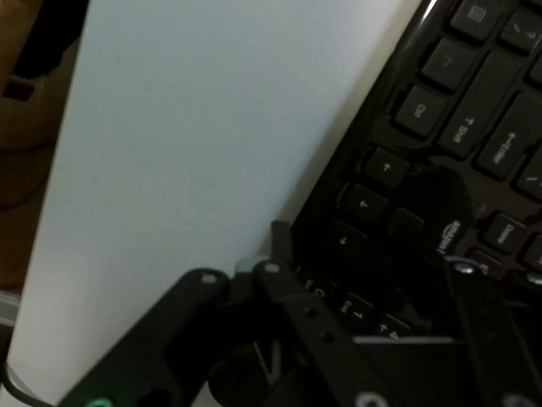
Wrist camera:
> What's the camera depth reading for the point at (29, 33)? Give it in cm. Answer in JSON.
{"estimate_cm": 24.7}
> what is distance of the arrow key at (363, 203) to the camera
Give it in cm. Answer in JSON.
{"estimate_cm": 19.1}
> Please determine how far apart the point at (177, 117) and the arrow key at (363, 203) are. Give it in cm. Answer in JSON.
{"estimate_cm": 10.2}
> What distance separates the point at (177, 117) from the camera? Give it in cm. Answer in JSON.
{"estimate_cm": 21.2}
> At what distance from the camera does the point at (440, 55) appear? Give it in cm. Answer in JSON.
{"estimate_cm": 18.6}
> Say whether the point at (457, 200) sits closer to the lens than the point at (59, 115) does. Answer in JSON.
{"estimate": true}
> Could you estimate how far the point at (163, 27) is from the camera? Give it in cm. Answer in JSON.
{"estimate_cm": 20.9}
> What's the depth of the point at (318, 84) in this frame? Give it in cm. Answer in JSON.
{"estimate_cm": 20.6}
